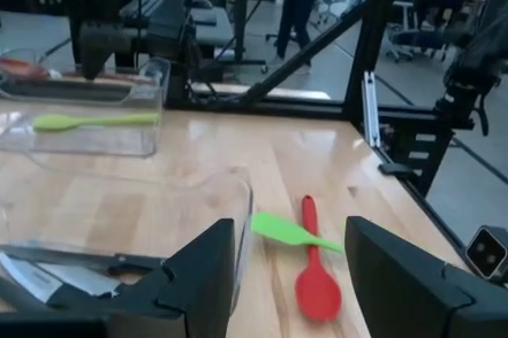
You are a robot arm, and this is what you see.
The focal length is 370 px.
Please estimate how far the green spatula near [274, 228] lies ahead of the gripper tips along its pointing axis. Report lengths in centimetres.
24.8

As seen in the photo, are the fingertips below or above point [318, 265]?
above

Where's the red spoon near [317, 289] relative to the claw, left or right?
right

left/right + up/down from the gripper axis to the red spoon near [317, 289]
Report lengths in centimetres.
right by 4.7; down by 16.2

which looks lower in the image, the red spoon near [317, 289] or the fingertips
the red spoon near [317, 289]

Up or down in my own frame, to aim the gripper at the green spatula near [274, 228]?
down

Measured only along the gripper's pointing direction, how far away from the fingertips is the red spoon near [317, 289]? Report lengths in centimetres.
17.8

